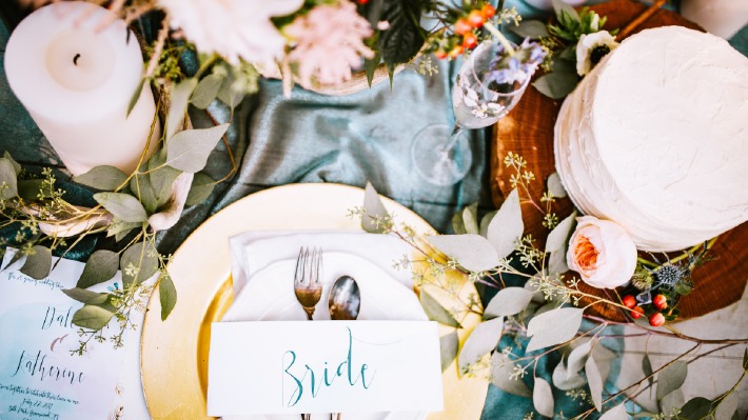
1. check: width of the silver fork near x=309, y=279 < 1 centimetre? (yes/no)
no
2. Edge to edge, how wide is the peach rose?
7.5 centimetres, roughly.
3. How distant is the silver fork near x=309, y=279 from the silver spoon near x=345, y=299?
Best guess: 3.9 centimetres.
4. What length does the place card near x=323, y=367 have?
Looks like 21.6 centimetres.
